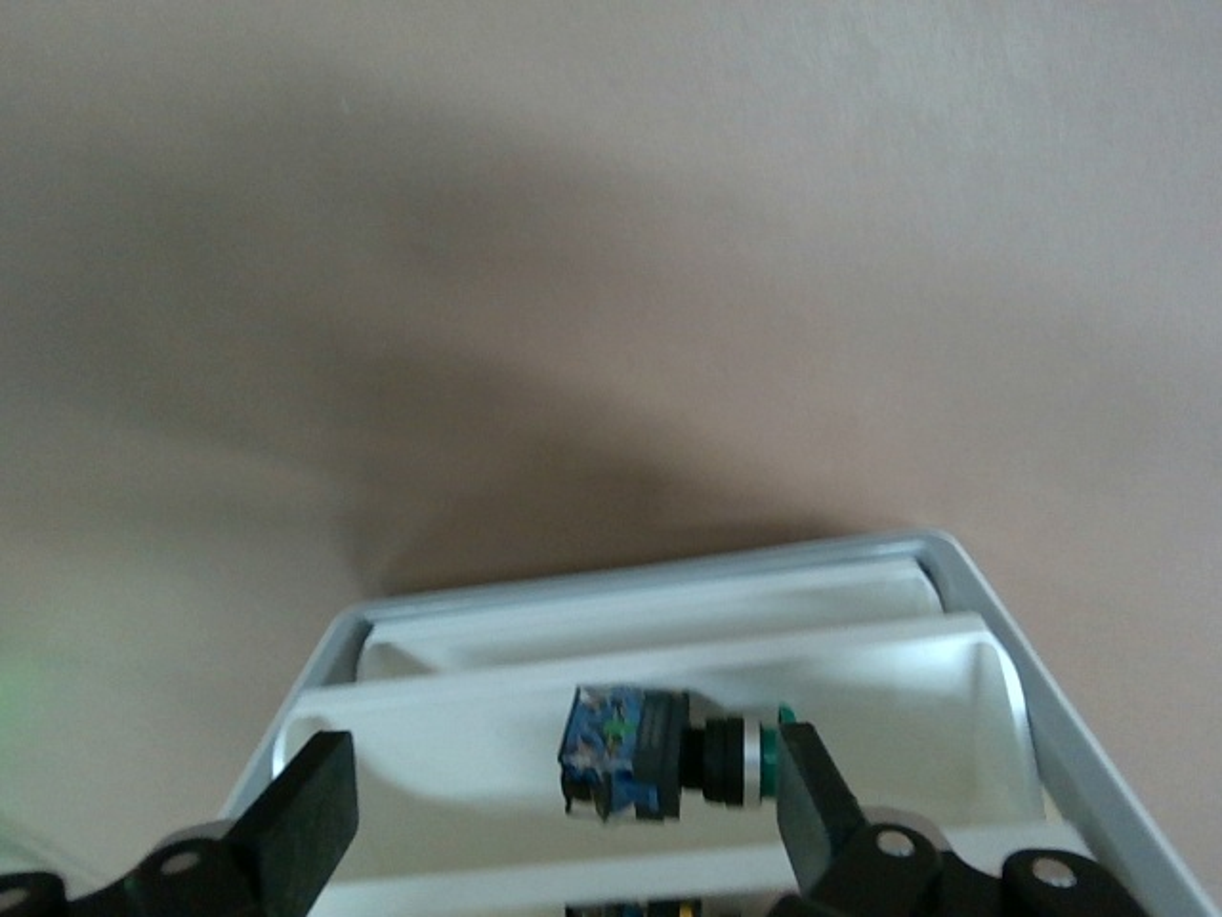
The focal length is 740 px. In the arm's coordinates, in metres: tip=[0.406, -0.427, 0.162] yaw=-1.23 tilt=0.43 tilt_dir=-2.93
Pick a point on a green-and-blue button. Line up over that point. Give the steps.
Green-and-blue button: at (657, 755)
Where the gripper would land: (614, 420)
Gap right in the picture ≈ 0.020 m
Gap up in the picture ≈ -0.070 m
Picture right, in the arm's axes = (cos(yaw), sin(yaw)) = (cos(-1.23), sin(-1.23)) = (0.334, -0.942)
Picture up, in the arm's axes = (-sin(yaw), cos(yaw)) = (0.942, 0.334)
Move = gap right × picture right + gap up × picture up = 0.020 × (0.334, -0.942) + (-0.070) × (0.942, 0.334) = (-0.059, -0.042) m
Goal = tip + move = (0.406, -0.427) + (-0.059, -0.042) = (0.347, -0.469) m
Distance to move = √((-0.059)² + (-0.042)²) = 0.072 m
Already lined up (within 0.02 m)? 0.072 ≥ 0.02, so no
